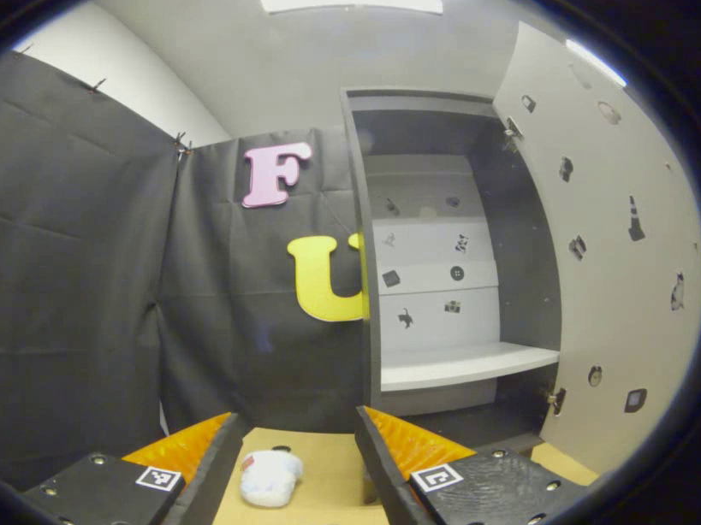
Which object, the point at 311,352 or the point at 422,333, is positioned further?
the point at 311,352

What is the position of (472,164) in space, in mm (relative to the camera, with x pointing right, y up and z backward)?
(422, 367, -799)

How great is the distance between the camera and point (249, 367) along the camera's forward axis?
0.852 metres

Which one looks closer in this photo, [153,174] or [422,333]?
[422,333]

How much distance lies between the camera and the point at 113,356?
24.46 inches

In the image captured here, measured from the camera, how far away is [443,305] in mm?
724

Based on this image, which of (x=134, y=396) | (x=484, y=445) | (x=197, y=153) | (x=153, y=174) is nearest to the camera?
(x=484, y=445)

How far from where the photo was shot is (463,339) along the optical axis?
0.696 meters

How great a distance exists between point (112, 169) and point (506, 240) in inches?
55.18

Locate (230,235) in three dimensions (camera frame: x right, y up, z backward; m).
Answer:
(-0.469, 0.127, -1.003)

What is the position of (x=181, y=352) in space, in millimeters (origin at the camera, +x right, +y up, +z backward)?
(-632, -393, -841)

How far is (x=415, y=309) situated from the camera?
2.374ft

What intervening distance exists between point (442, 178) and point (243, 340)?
0.930 metres

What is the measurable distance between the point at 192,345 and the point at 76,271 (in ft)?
1.759

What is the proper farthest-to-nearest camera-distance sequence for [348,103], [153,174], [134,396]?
1. [153,174]
2. [134,396]
3. [348,103]

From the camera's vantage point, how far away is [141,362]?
29.16 inches

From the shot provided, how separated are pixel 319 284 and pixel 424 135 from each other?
64.5 cm

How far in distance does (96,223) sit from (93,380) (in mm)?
635

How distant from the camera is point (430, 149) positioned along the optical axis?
80.7cm

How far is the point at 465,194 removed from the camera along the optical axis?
0.815 metres

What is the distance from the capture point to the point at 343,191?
1080 mm

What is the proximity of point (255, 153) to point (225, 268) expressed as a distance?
2.148 ft

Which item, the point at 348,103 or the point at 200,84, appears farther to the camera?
the point at 200,84
